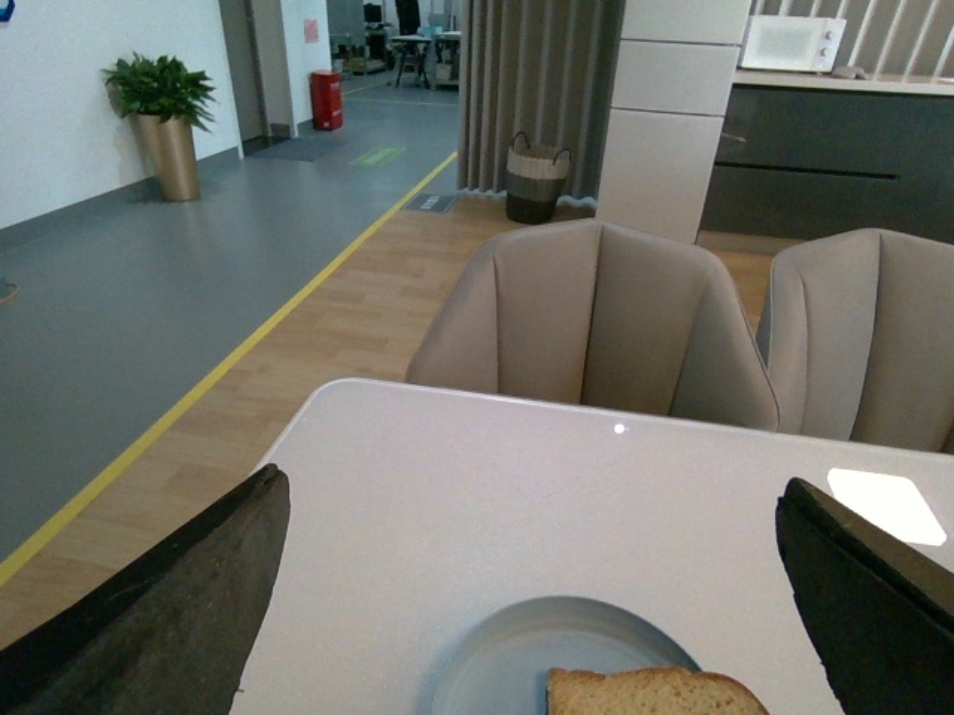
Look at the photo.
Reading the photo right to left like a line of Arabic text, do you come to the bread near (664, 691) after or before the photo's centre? before
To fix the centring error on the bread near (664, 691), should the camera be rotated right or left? right
